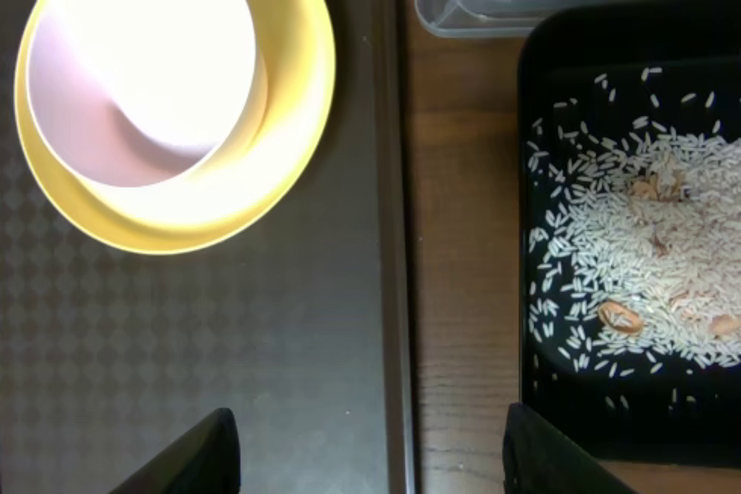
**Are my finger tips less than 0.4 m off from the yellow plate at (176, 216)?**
Yes.

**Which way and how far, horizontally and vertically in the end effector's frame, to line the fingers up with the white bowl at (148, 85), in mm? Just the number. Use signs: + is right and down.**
[-122, -52]

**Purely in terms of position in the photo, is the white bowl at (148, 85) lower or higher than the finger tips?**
Higher.

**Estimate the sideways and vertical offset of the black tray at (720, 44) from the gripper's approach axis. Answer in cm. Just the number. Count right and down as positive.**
[+15.7, -7.3]

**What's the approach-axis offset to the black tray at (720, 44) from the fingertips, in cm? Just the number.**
16.6

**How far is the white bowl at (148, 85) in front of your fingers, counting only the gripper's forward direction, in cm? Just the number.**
22.2

